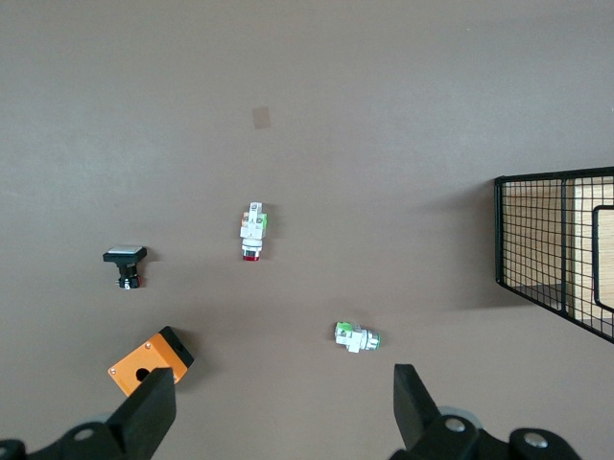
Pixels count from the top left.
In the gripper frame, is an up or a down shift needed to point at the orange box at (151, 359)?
down
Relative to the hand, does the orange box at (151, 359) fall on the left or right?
left
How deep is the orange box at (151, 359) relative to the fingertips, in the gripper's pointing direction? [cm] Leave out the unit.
33.6
